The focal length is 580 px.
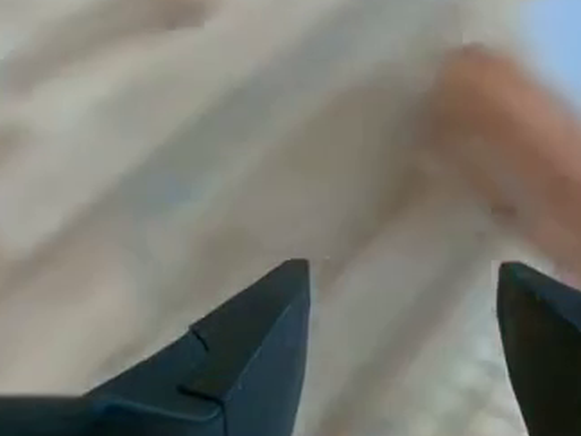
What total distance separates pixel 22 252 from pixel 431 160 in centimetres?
28.6

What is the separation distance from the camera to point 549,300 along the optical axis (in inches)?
3.24

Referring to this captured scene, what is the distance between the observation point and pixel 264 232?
15.40 inches

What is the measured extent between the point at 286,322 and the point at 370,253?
355 mm

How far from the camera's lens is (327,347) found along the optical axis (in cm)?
42.4

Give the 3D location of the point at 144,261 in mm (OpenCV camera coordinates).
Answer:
(-86, 25, 359)

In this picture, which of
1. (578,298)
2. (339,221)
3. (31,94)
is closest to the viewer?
(578,298)

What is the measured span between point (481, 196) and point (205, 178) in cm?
23.7

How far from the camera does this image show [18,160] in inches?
12.69

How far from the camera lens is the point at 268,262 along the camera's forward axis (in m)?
0.395

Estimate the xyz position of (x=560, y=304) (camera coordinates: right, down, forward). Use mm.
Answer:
(39, 13, 81)

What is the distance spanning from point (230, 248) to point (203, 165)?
5.6 cm

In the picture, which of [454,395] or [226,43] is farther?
[454,395]

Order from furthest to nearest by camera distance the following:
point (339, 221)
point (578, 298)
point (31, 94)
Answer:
point (339, 221)
point (31, 94)
point (578, 298)

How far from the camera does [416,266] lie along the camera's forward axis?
1.483 ft

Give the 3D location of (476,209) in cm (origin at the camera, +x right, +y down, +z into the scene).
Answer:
(15.5, -0.7, 47.2)

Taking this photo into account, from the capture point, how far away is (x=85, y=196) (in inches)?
13.36

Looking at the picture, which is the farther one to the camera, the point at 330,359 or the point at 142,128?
the point at 330,359

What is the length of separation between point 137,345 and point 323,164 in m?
0.166

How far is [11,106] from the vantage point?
1.040ft

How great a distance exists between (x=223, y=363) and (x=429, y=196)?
40.0cm

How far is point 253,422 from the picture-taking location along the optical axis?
6.8 cm

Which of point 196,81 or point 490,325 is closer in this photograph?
point 196,81
